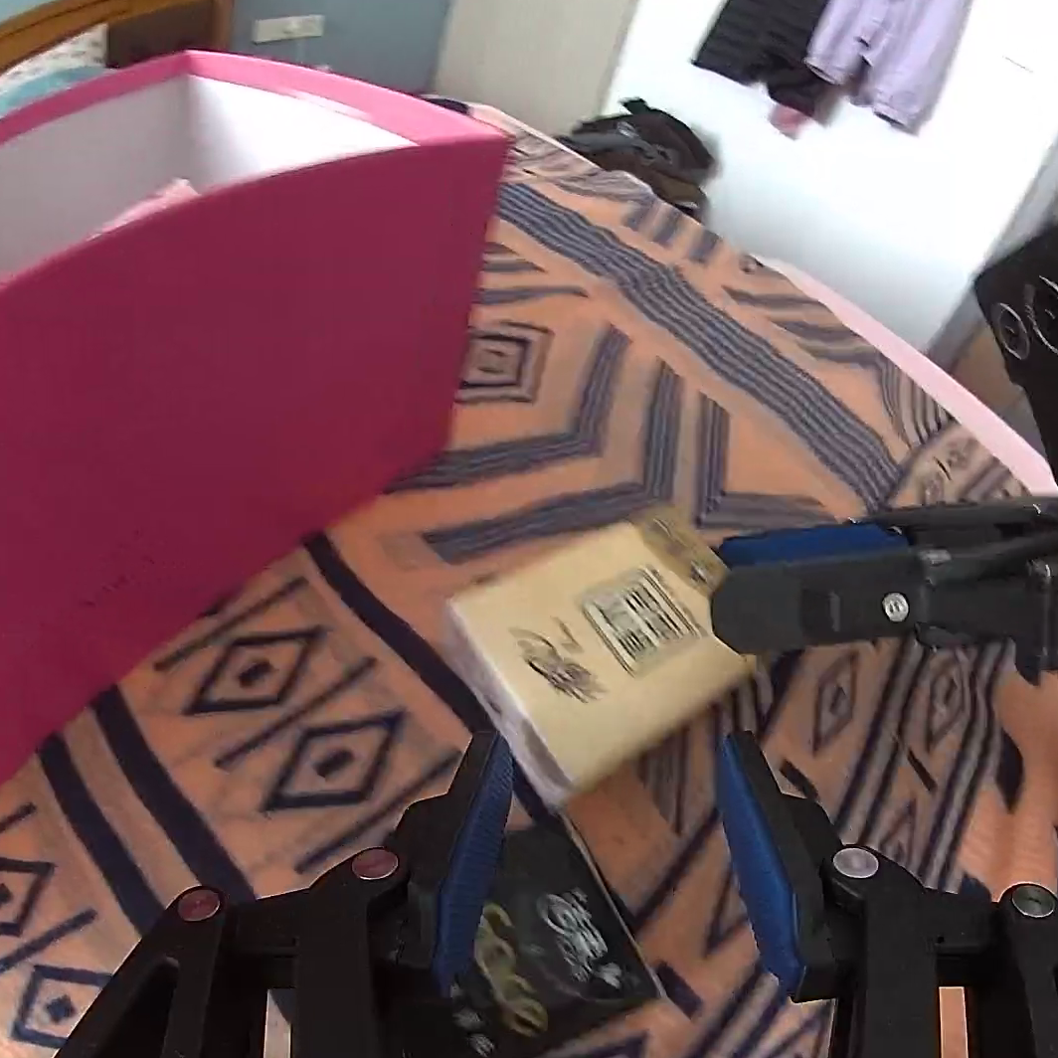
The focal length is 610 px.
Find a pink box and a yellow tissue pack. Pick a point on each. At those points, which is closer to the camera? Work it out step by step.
Pink box: pixel (113, 509), depth ≈ 9.0 cm
Yellow tissue pack: pixel (593, 646), depth ≈ 13.7 cm
Compare the depths: 9.0 < 13.7
Closer: pink box
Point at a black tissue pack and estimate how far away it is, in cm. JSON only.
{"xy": [552, 946], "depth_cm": 11.5}
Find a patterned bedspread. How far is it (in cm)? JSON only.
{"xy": [711, 369], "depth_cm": 26.3}
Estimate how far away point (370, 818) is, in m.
0.12
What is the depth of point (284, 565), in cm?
15.2
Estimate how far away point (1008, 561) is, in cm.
10.8
